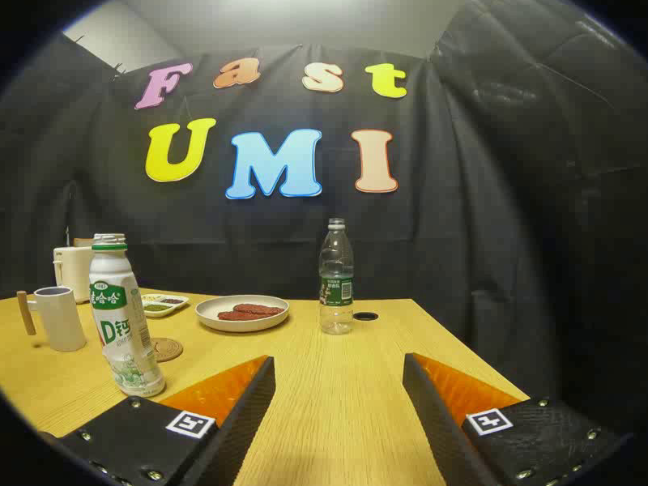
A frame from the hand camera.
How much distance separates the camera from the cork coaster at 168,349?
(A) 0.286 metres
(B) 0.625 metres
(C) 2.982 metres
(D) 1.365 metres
(A) 0.286 metres
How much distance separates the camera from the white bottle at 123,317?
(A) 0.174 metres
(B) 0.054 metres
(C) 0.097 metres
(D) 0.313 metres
(A) 0.174 metres
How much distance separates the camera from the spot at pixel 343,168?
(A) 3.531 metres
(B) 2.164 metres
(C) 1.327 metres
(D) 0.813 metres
(D) 0.813 metres
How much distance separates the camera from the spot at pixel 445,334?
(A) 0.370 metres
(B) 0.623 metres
(A) 0.370 metres
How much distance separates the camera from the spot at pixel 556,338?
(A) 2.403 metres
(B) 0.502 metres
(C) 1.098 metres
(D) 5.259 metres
(B) 0.502 metres
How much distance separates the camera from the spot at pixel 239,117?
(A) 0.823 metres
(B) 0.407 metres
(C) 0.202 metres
(A) 0.823 metres
